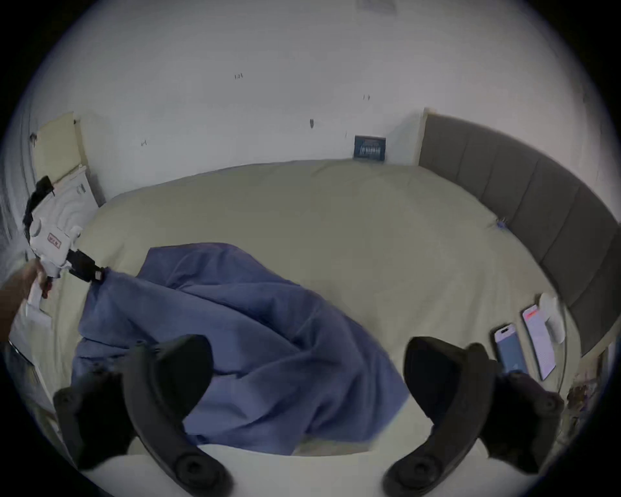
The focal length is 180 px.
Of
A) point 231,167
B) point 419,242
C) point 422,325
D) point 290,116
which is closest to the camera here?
point 422,325

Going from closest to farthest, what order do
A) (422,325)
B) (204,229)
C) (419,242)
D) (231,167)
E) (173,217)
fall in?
(422,325)
(419,242)
(204,229)
(173,217)
(231,167)

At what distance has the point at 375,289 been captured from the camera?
0.26 metres

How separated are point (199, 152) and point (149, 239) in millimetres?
650

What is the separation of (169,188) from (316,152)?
29.68 inches

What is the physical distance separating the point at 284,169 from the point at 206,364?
739 mm

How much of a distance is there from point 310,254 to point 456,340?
0.27 metres

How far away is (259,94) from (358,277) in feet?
2.93

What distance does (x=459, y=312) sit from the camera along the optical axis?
0.21 m

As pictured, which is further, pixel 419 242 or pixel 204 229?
pixel 204 229

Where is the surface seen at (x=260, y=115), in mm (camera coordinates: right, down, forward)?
(-236, -631, 704)

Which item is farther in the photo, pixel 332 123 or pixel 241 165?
pixel 241 165

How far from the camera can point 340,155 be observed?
871mm

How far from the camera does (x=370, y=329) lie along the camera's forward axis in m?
0.21

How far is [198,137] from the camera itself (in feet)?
2.34

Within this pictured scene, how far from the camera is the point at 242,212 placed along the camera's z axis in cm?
43.5

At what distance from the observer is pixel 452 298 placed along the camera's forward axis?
0.23 metres

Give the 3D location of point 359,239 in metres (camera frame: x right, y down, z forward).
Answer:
(0.093, -0.018, 0.344)

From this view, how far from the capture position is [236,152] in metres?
0.80

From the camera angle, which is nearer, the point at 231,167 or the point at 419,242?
the point at 419,242

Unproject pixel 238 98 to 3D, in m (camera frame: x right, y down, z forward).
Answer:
(-0.340, -0.702, 0.629)

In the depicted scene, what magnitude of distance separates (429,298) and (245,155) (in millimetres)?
955

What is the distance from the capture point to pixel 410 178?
608 millimetres
